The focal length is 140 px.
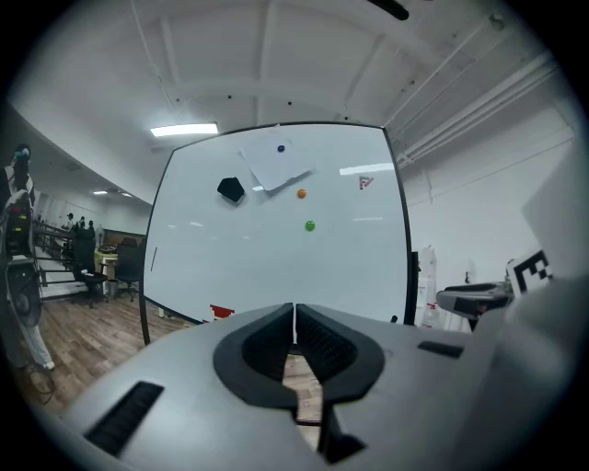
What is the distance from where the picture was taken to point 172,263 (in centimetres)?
51.4

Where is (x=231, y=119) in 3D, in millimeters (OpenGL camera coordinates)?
(-1386, 2565, -2376)

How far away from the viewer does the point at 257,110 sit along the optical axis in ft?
7.353

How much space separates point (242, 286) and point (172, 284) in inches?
14.92

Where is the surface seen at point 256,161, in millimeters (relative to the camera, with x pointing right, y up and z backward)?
(-163, 316, -541)

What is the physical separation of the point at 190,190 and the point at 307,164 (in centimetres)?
56.8

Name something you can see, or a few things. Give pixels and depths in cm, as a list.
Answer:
- black eraser (230,189): 48.8 cm
- paper sheet (275,162): 52.7 cm
- green magnet (308,226): 46.0 cm

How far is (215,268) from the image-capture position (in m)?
0.482

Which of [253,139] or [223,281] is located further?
[253,139]

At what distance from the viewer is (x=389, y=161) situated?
1.553ft

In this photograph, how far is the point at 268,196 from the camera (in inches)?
19.89

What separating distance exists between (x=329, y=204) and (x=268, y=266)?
0.297m

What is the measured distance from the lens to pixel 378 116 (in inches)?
80.18

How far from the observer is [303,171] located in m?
0.484

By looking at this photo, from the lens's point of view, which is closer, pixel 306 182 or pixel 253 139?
pixel 306 182

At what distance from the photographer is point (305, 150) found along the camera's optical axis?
525mm

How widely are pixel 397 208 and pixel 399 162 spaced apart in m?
2.593
